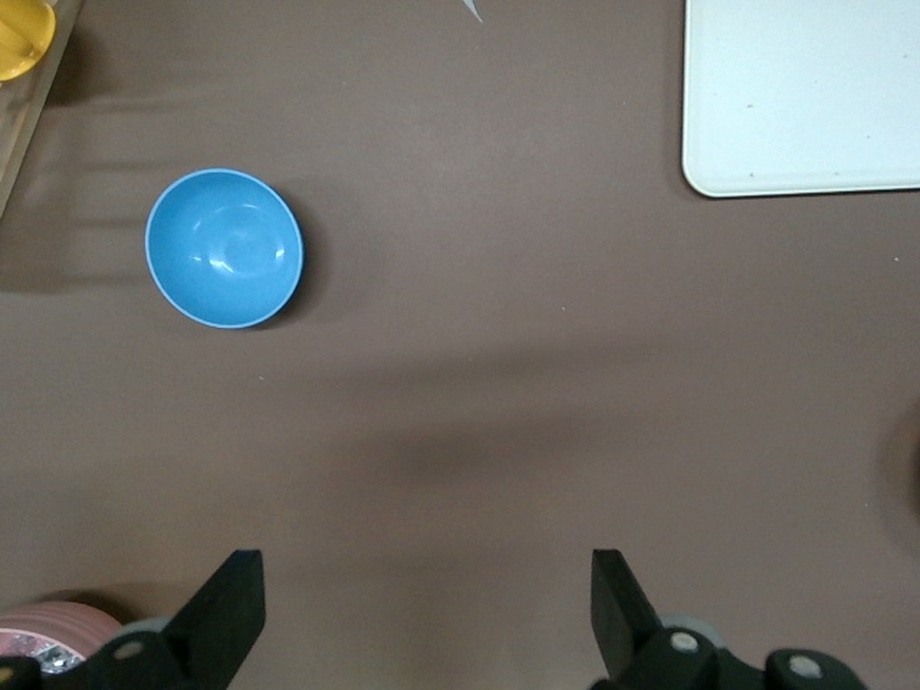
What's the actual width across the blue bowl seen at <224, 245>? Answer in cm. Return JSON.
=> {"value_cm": 13.1}
